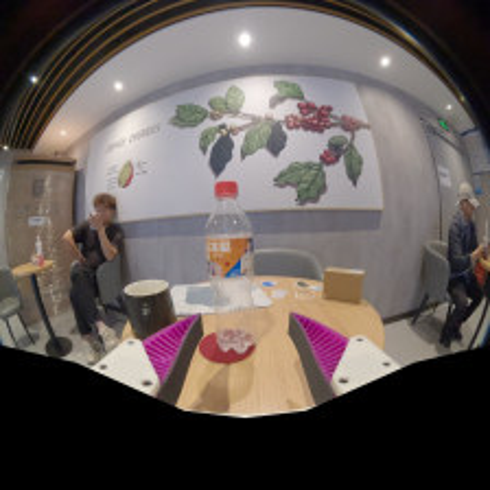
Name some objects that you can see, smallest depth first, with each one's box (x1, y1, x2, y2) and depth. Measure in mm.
small round wooden table: [177, 276, 385, 416]; 201 mm
clear plastic bottle: [206, 182, 256, 354]; 227 mm
black mug: [125, 280, 177, 339]; 273 mm
red round coaster: [199, 332, 256, 363]; 281 mm
brown box: [324, 267, 365, 304]; 410 mm
white paper: [171, 282, 273, 315]; 492 mm
gray chair: [254, 247, 324, 280]; 1229 mm
coffee plant wall picture: [168, 77, 370, 206]; 1274 mm
gray chair: [96, 254, 127, 315]; 1361 mm

